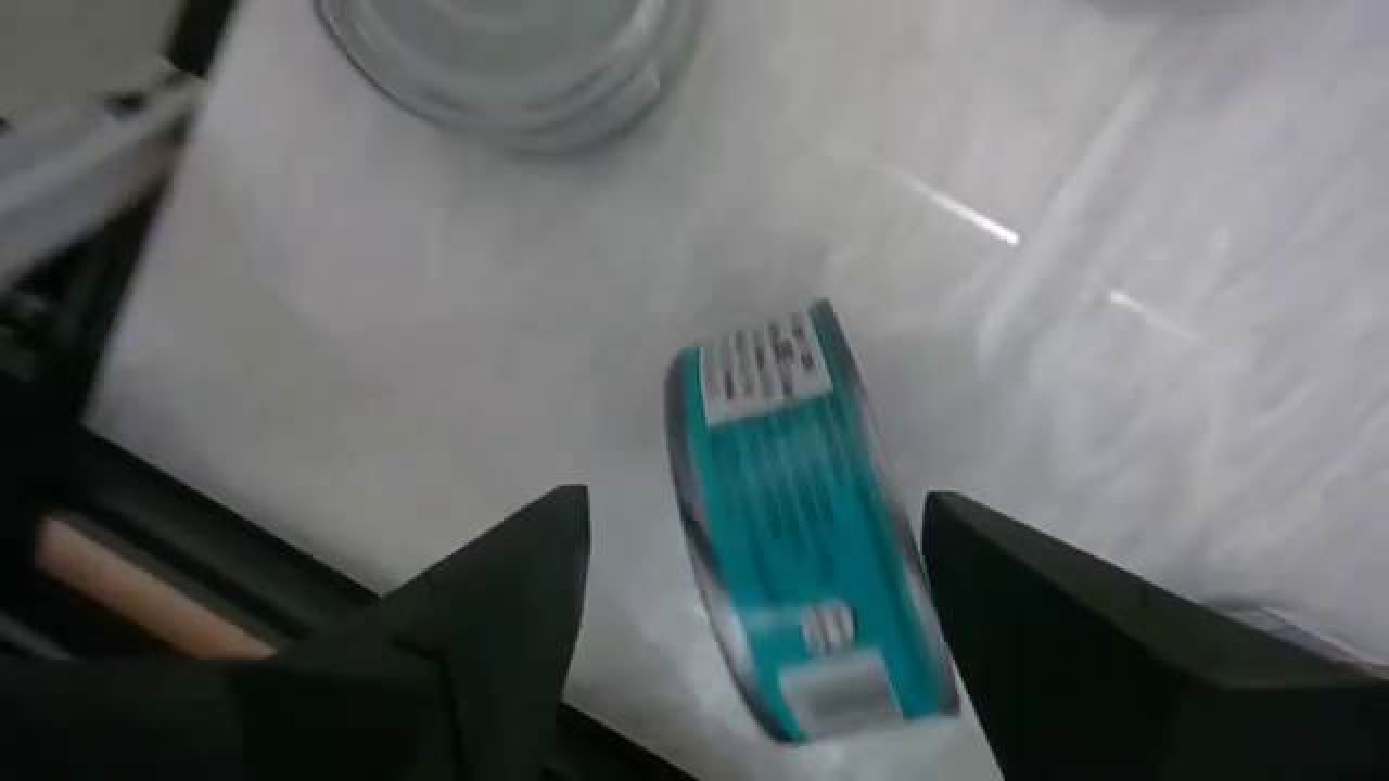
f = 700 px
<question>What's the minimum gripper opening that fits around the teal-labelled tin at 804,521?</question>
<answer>0.032 metres</answer>
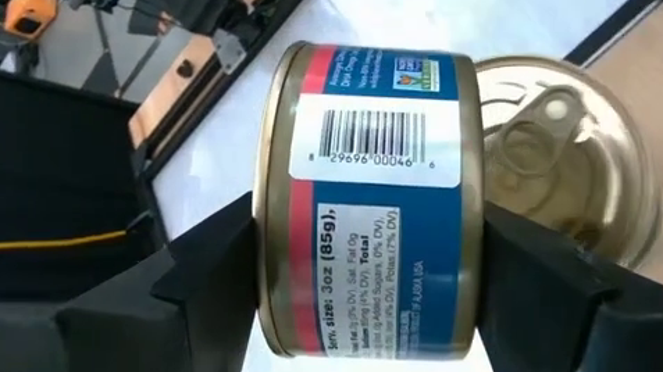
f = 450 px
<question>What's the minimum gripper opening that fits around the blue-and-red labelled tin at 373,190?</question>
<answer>0.044 metres</answer>
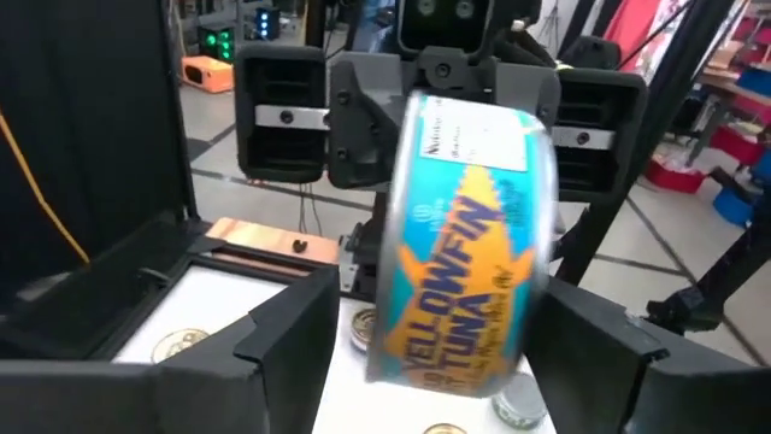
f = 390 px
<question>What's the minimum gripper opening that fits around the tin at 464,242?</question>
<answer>0.034 metres</answer>
